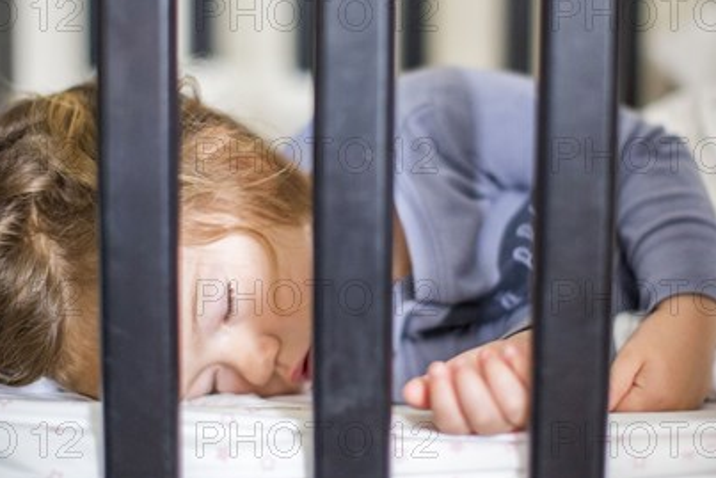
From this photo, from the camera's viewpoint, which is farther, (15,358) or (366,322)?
(15,358)

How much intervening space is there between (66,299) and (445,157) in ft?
1.31

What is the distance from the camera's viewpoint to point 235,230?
892 mm

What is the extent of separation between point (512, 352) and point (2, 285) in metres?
0.42

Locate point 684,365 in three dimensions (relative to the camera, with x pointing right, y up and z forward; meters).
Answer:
(0.23, -0.09, 0.79)

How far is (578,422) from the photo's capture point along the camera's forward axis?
1.94 feet

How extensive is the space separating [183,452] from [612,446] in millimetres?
263

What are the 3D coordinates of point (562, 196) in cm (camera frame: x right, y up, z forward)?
(11, 2, 57)

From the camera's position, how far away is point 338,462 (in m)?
0.60

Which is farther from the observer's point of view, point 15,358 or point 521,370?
point 15,358

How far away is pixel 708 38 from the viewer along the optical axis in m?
1.45

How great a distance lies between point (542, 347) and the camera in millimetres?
587

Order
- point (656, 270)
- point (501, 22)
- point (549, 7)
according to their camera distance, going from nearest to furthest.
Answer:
point (549, 7) → point (656, 270) → point (501, 22)

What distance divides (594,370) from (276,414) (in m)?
0.23

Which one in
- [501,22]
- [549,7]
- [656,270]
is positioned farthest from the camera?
[501,22]

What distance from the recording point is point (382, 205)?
0.58 meters

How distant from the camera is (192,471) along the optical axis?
2.25ft

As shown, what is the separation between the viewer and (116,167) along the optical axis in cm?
59

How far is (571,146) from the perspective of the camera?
563 mm

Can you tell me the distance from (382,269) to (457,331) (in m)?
0.50

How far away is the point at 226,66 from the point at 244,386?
0.95 metres

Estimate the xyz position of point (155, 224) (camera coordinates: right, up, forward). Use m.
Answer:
(-0.11, 0.01, 0.59)
